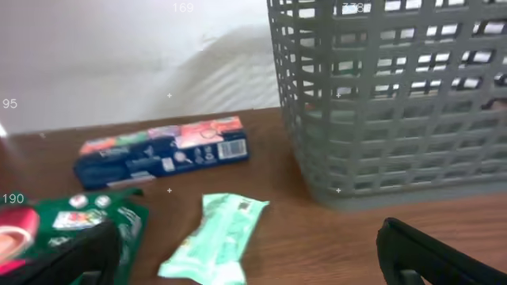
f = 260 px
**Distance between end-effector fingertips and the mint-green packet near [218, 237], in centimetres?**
18.4 centimeters.

